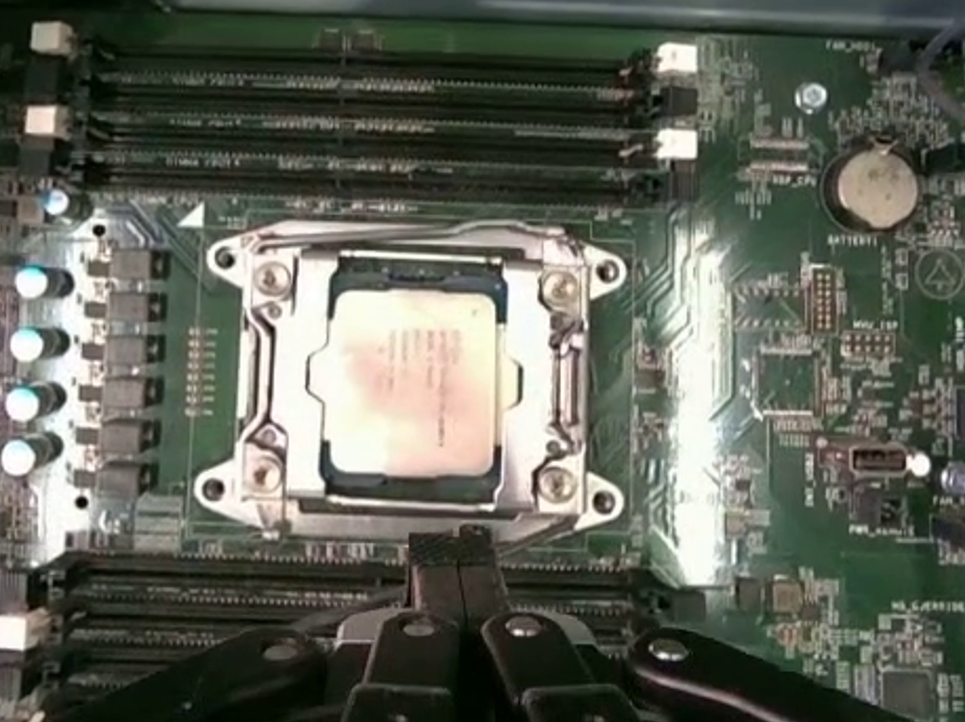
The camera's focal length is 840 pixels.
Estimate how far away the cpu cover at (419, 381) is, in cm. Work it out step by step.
Real size ≈ 8.3 cm
Edges: (242, 380), (589, 383)
Size in the image = √((589 - 242)² + (383 - 380)²) = 347 px
Depth = focal length × real size / size in the image = 840 × 8.3 / 347 = 20.1 cm
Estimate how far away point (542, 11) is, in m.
0.208
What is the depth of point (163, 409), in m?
0.202
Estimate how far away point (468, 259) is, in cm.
20.2
